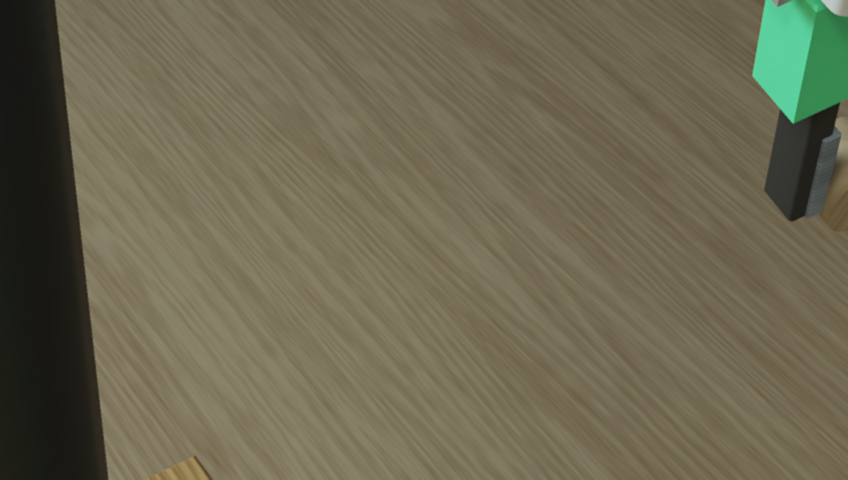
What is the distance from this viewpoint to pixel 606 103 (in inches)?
88.60

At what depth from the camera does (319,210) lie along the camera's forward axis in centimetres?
209.0

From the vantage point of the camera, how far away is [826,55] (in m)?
0.538

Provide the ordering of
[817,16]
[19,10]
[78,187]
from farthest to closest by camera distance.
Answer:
1. [78,187]
2. [817,16]
3. [19,10]

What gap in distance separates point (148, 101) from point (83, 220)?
235 millimetres

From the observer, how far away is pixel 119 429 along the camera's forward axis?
1.830 m

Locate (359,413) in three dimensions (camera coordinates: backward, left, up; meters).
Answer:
(-1.851, 0.068, -0.183)

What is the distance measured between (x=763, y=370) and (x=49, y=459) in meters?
1.624

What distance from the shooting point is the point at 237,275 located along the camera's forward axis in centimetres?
200.5

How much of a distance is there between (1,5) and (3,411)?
87mm

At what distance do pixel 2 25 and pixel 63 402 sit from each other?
0.290 feet

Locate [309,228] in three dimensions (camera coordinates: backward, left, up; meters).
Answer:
(-2.066, 0.135, 0.014)

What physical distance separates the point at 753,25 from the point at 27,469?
6.997 ft

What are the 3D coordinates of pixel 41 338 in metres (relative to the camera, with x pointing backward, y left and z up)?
(-0.325, 0.071, -0.018)

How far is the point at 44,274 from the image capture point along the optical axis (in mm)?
317

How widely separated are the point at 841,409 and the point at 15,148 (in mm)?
1661

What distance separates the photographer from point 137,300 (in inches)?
77.65

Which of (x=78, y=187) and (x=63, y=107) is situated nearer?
(x=63, y=107)

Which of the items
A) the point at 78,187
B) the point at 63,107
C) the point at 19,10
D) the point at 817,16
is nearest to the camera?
the point at 19,10

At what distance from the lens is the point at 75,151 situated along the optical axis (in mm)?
2165

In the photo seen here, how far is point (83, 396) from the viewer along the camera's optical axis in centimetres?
34.6

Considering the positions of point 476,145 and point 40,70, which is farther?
point 476,145

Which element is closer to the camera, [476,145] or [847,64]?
[847,64]
